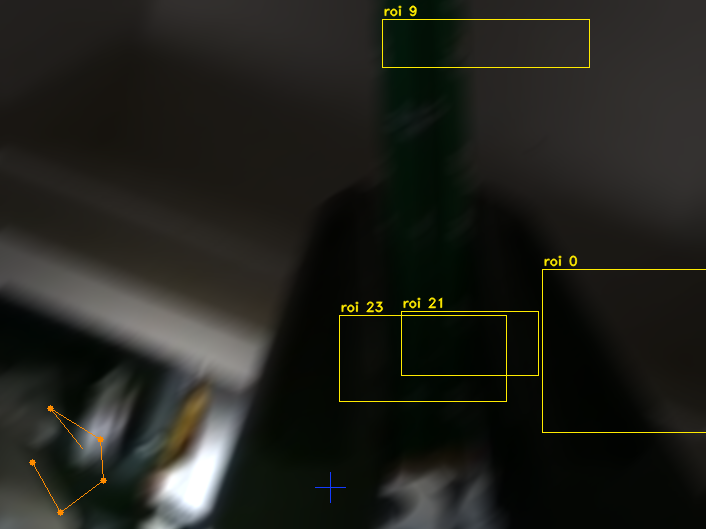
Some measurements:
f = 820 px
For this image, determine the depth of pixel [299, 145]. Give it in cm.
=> Around 42.6 cm
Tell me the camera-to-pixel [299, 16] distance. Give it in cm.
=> Around 41.6 cm
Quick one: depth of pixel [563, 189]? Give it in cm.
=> Around 41.7 cm
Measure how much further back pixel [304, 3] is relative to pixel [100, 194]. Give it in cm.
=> Around 11.6 cm
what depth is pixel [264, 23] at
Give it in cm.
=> Around 41.9 cm
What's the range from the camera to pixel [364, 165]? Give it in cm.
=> Around 42.3 cm
